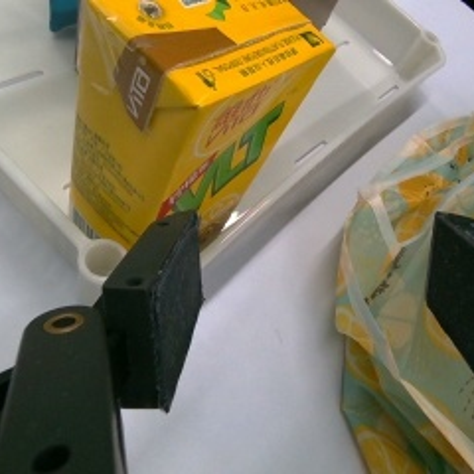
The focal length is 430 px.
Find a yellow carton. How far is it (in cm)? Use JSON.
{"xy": [200, 68], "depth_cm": 10.5}
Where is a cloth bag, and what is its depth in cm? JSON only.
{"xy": [403, 392], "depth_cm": 16.9}
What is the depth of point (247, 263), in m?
0.213
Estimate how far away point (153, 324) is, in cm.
7.3
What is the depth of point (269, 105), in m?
0.136
